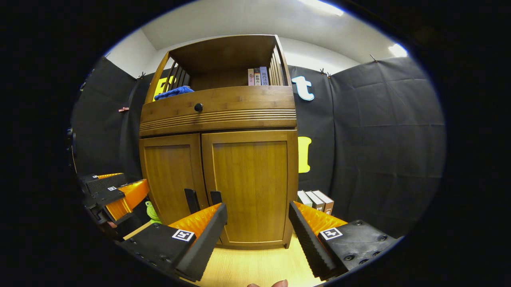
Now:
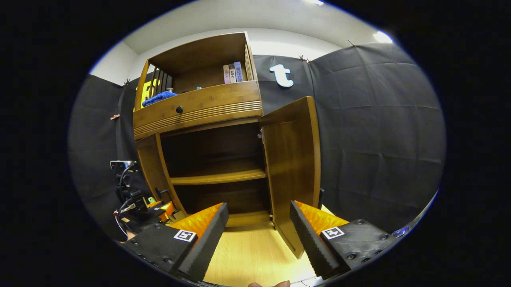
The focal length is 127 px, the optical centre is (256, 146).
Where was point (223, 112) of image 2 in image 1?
[252, 117]
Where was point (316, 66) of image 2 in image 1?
[336, 81]
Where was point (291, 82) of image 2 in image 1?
[312, 96]
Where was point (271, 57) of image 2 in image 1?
[293, 67]
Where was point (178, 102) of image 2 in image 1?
[198, 99]
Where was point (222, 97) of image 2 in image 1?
[251, 100]
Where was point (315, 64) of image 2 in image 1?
[336, 79]
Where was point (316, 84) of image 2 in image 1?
[336, 100]
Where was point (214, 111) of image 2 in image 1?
[240, 115]
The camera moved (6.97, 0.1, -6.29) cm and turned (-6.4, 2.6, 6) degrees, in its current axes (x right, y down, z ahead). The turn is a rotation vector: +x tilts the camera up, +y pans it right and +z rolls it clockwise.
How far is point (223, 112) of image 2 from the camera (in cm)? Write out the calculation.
In image 1: (252, 117)
Lens distortion: too large to triangulate
Depth ≈ 39.4 cm
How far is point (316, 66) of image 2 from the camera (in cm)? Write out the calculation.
In image 1: (336, 81)
Lens distortion: too large to triangulate
Depth ≈ 87.7 cm
